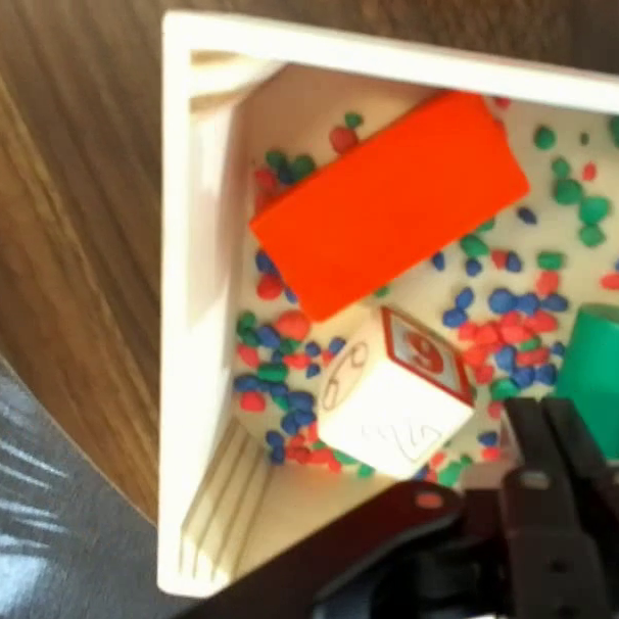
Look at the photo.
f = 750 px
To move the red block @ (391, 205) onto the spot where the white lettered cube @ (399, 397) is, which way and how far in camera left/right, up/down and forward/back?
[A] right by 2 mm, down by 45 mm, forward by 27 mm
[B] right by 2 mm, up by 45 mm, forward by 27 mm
[A]

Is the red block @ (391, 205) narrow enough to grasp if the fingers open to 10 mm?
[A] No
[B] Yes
[A]

